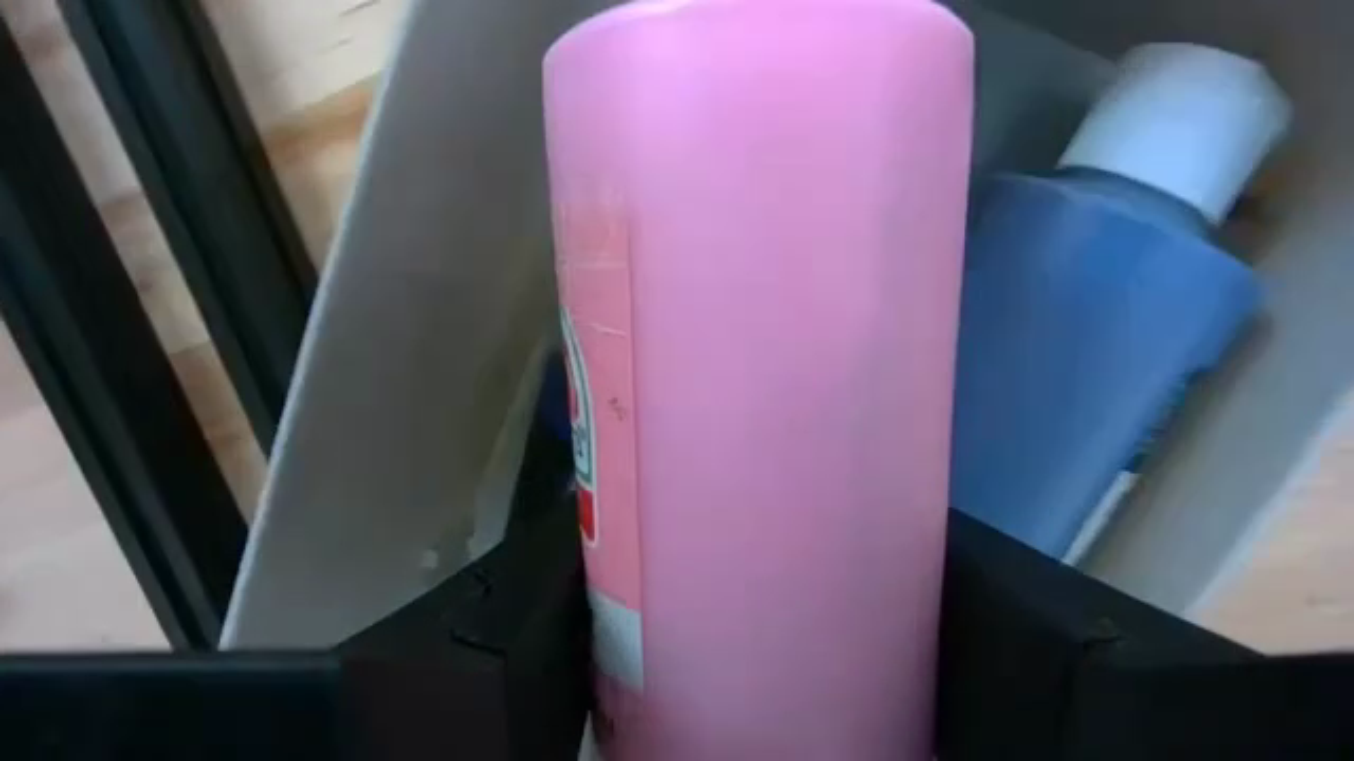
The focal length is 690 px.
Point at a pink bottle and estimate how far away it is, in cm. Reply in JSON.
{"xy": [764, 362], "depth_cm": 6.2}
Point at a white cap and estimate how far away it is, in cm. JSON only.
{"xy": [1179, 127], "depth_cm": 10.3}
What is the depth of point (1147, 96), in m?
0.105
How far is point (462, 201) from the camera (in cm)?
10.5
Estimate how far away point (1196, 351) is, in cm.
10.3
